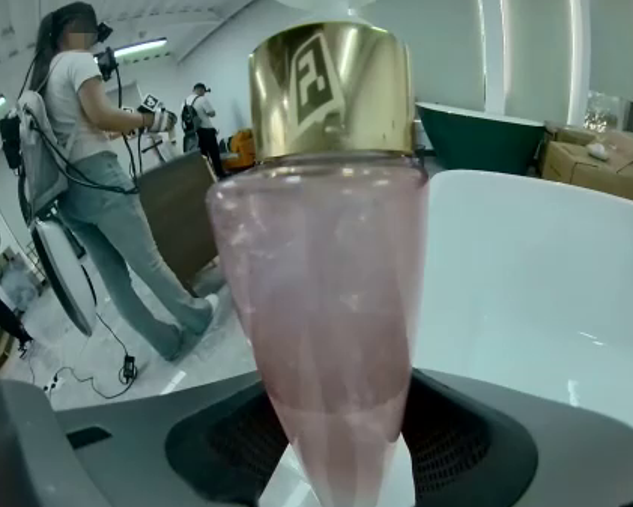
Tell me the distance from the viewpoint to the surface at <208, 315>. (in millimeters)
Depth: 1069 mm.

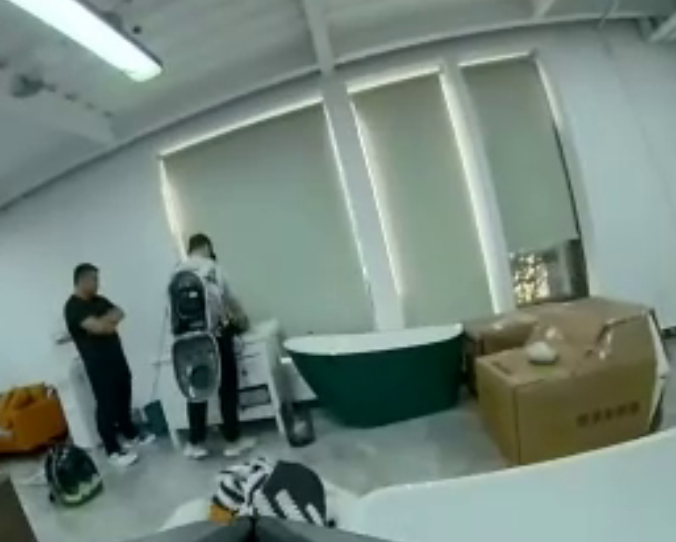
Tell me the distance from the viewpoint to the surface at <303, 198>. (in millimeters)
Depth: 3311 mm.

